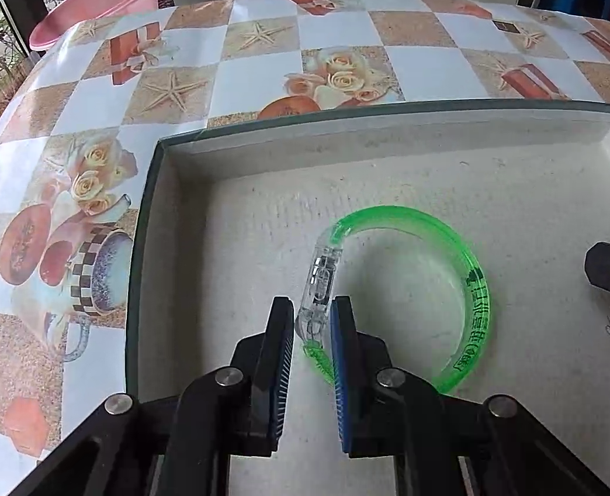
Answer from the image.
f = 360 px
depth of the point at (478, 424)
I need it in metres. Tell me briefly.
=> The point at (478, 424) appears at a camera distance of 0.064 m.
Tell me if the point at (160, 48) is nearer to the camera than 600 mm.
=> yes
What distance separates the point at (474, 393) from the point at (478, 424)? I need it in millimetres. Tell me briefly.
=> The point at (474, 393) and the point at (478, 424) sit about 71 mm from each other.
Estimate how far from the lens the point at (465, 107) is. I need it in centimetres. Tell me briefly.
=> In this image, the depth of the point at (465, 107) is roughly 16.0 cm.
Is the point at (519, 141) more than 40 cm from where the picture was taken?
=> no
